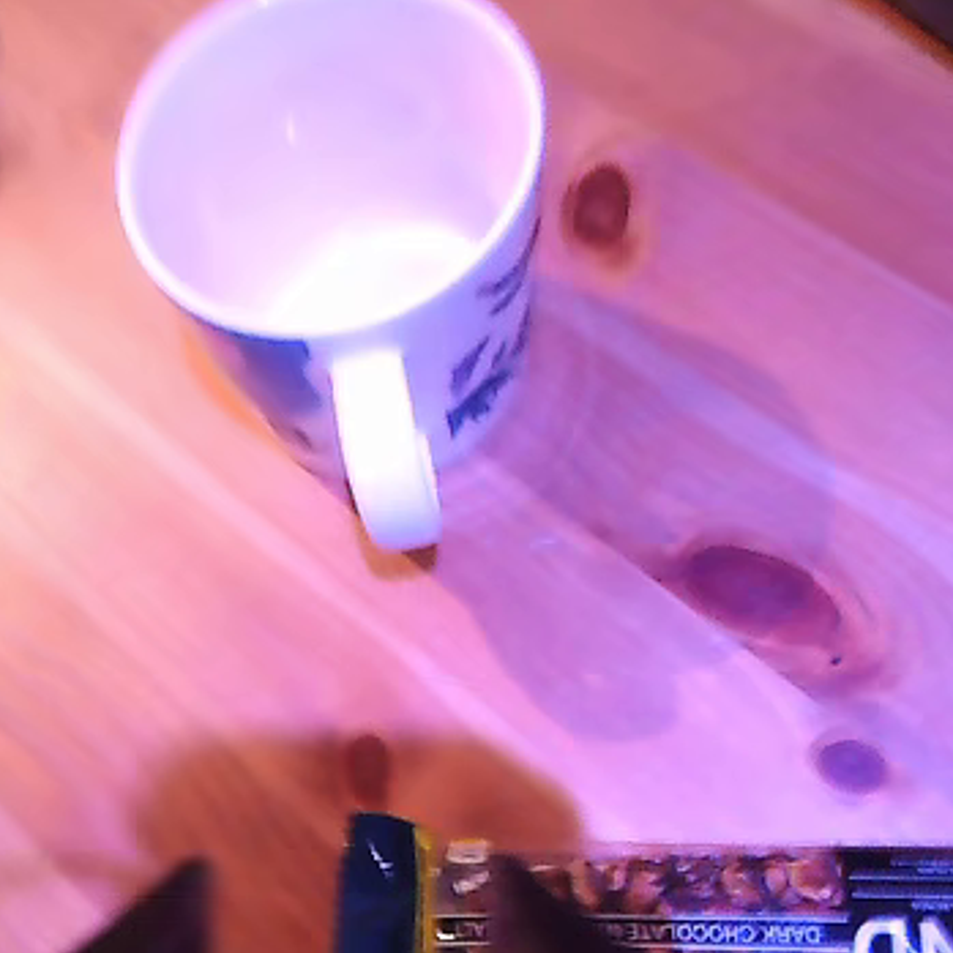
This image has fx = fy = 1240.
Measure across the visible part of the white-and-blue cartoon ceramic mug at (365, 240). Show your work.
True size ≈ 7.8 cm
Endpoints: (223, 358), (544, 94)
Size in the image = √((544 - 223)² + (358 - 94)²) = 416 px
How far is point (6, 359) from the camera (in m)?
0.339
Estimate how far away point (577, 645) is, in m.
0.286
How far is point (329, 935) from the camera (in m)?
0.276
